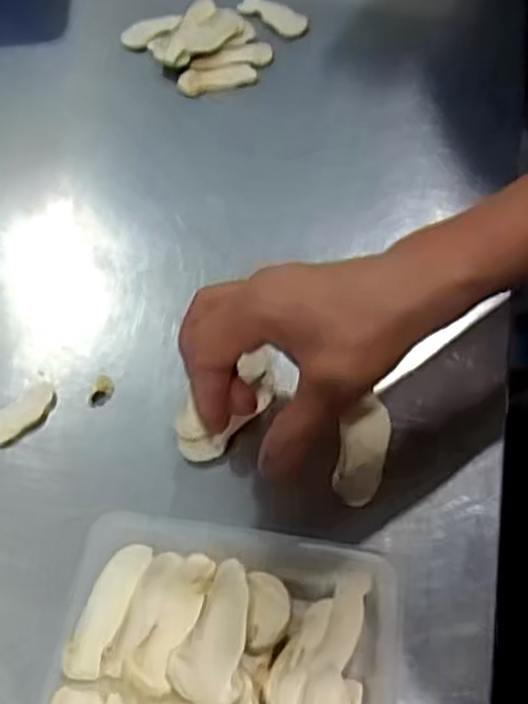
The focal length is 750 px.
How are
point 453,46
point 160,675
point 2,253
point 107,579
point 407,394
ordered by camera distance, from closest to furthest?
point 160,675 < point 107,579 < point 407,394 < point 2,253 < point 453,46

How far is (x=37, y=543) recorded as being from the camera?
55.2cm

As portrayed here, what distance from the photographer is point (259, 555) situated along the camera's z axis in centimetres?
35.8

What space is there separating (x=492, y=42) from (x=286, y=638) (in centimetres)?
58.0

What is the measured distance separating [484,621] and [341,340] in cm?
15.5

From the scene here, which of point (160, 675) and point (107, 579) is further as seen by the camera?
point (107, 579)

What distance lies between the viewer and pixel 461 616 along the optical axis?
361 mm

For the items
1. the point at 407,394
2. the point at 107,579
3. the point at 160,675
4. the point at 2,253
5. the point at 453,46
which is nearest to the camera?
the point at 160,675

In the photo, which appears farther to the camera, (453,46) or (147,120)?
(453,46)

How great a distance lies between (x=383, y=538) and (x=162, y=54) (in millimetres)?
394

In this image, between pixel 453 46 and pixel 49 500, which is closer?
pixel 49 500

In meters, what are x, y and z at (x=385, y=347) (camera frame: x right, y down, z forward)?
(0.052, -0.002, 0.319)

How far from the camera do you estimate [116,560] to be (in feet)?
1.18

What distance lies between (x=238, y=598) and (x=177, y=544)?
0.126 feet

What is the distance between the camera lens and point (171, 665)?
1.046 feet

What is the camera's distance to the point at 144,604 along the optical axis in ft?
1.13

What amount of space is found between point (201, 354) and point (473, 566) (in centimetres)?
16.7

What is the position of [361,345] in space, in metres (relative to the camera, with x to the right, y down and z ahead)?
(0.041, -0.003, 0.317)

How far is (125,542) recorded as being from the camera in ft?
1.19

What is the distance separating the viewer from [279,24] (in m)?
0.59

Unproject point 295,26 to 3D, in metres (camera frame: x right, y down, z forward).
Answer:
(0.025, -0.264, 0.589)

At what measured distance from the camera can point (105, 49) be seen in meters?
0.58

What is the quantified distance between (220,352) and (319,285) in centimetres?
5.2
